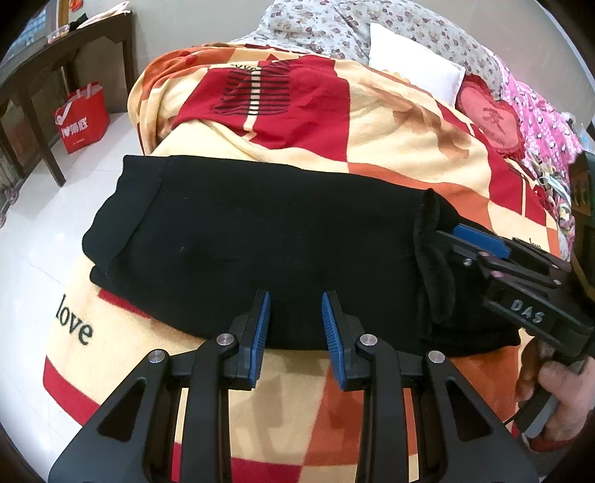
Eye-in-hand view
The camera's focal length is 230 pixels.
Input: Given 20 cm, is the black pants at (242, 253) nearer the camera than that? Write 1 for yes and 0 for no.
Output: 1
Input: Tell me which of the surface at (196, 334) and the patterned blanket at (391, 149) is more distant from the lens.
Output: the patterned blanket at (391, 149)
Input: what is distance of the surface at (305, 59) to the camera
Answer in centimetres. No need to be exact.
Output: about 29 cm
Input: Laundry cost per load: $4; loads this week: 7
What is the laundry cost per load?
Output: The laundry cost is $4 per load.
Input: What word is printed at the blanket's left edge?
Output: The word "love" is printed there.
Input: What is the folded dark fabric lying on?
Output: A blanket-covered bed
Input: Estimate the distance that separates the black pants at (242, 253) and the patterned blanket at (391, 149). Answer in centimetres. No need to be exact.
Output: about 23 cm
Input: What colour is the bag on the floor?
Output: The bag on the floor is red.
